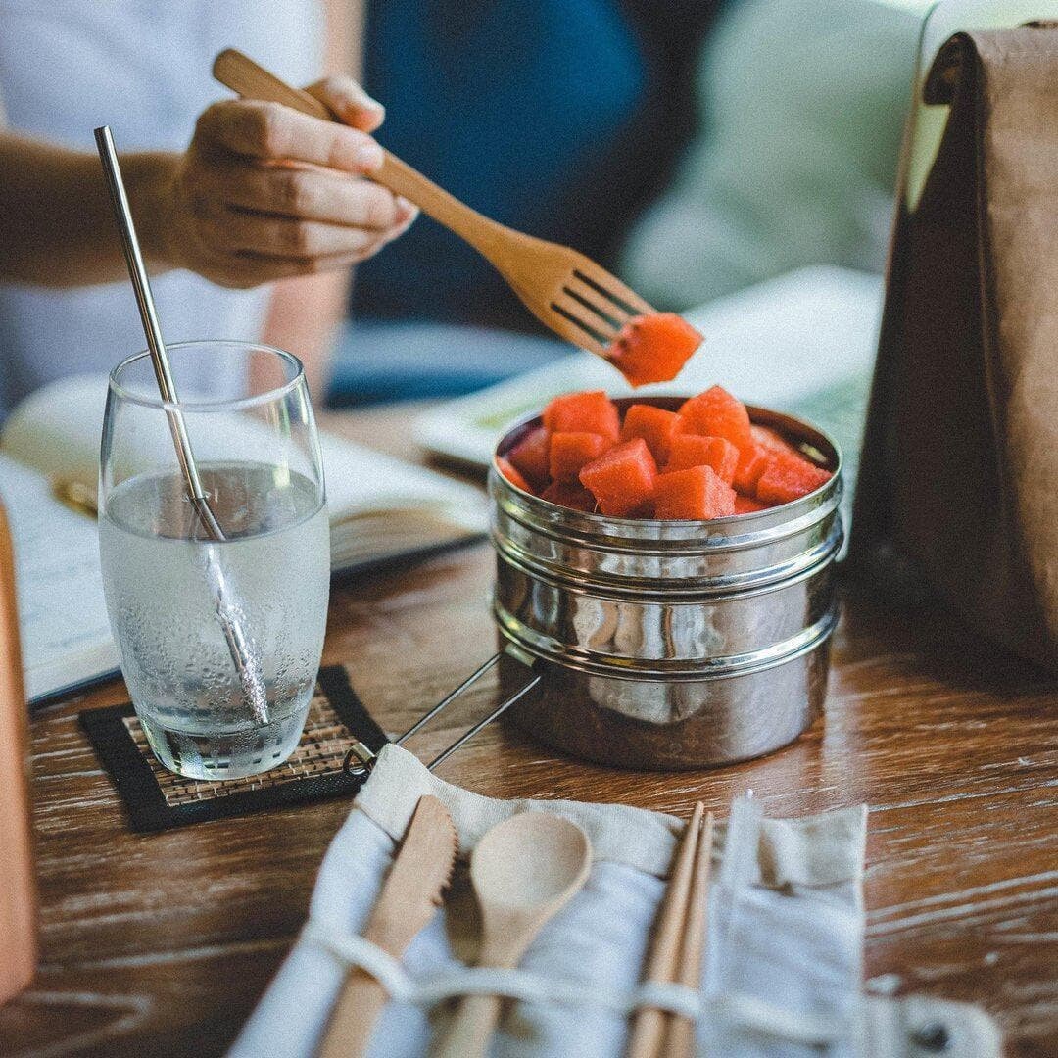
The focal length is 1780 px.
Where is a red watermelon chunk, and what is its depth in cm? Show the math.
Position in the image: (652, 347)
Endpoints: (611, 362), (697, 331)
Span in the image = √((697 - 611)² + (362 - 331)²) = 91 px
Physical span ≈ 3.3 cm
Distance = focal length × physical span / span in the image = 1780 × 3.3 / 91 = 64.5 cm
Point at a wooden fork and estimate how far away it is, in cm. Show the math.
Position in the image: (504, 248)
Endpoints: (219, 54), (619, 327)
Span in the image = √((619 - 219)² + (327 - 54)²) = 484 px
Physical span ≈ 18.1 cm
Distance = focal length × physical span / span in the image = 1780 × 18.1 / 484 = 66.6 cm
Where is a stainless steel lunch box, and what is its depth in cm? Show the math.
Position in the image: (659, 621)
Endpoints: (346, 756), (833, 583)
Span in the image = √((833 - 346)² + (756 - 583)²) = 517 px
Physical span ≈ 17.3 cm
Distance = focal length × physical span / span in the image = 1780 × 17.3 / 517 = 59.6 cm
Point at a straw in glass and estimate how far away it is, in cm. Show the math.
Position in the image: (180, 434)
Endpoints: (100, 129), (261, 722)
Span in the image = √((261 - 100)² + (722 - 129)²) = 614 px
Physical span ≈ 19.2 cm
Distance = focal length × physical span / span in the image = 1780 × 19.2 / 614 = 55.7 cm
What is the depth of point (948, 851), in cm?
56.4
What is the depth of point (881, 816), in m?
0.582
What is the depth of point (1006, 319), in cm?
61.5
